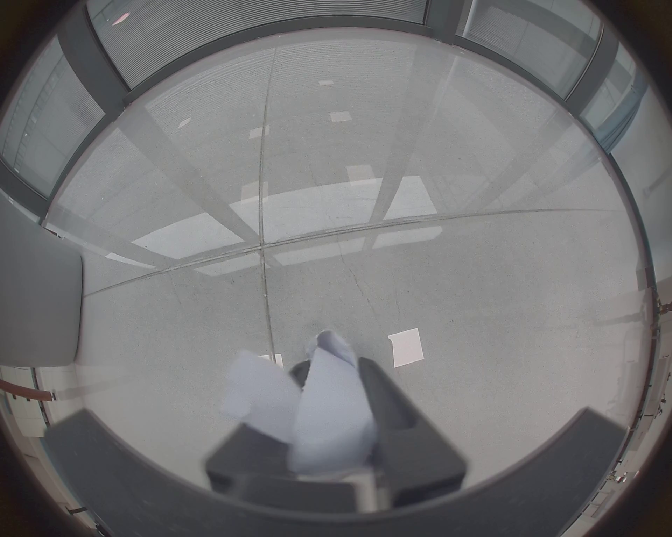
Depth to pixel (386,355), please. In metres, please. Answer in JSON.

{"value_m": 0.094}

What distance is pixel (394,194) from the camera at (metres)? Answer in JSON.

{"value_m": 0.119}

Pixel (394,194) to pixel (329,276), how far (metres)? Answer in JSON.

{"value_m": 0.074}

